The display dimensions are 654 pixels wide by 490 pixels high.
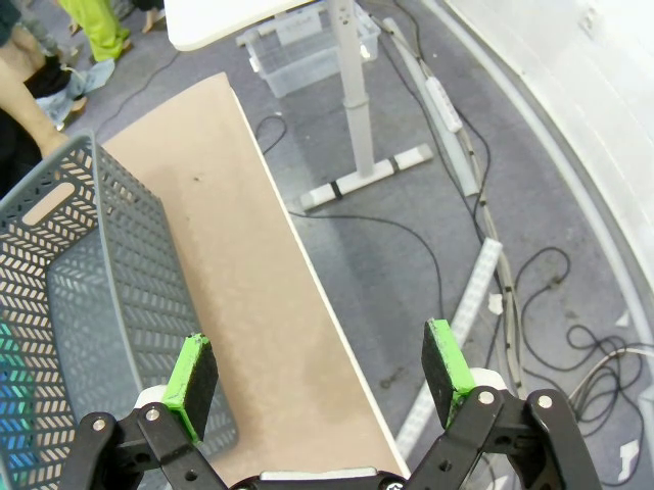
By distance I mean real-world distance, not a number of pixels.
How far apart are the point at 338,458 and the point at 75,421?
11.81 inches

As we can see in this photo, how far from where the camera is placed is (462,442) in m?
0.075

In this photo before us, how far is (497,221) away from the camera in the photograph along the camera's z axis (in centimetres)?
120.2

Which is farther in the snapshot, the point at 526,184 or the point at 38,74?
the point at 38,74

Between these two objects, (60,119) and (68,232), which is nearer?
(68,232)

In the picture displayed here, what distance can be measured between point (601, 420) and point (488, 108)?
4.105ft

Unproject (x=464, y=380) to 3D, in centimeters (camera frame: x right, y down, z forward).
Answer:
(3.9, 3.6, 9.8)

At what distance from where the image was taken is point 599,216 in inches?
43.40

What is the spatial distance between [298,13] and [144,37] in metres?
1.084

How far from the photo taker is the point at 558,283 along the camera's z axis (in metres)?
1.104

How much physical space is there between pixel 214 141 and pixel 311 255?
91.0cm

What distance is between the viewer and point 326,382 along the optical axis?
29.8 centimetres

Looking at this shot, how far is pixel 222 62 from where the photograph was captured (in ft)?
5.298

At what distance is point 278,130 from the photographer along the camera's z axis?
1451 mm

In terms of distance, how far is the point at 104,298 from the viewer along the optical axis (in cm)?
35.8

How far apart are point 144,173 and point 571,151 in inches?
54.86

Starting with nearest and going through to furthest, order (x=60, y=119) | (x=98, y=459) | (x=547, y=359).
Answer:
(x=98, y=459), (x=547, y=359), (x=60, y=119)

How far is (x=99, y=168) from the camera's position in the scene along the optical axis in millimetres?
252

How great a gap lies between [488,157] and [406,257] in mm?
504

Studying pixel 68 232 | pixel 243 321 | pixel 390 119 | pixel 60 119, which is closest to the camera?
pixel 243 321

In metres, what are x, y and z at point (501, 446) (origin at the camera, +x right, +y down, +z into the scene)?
(0.048, 0.053, 0.086)

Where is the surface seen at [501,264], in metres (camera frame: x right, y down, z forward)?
(0.584, 0.031, 1.158)

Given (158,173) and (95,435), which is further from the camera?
(158,173)
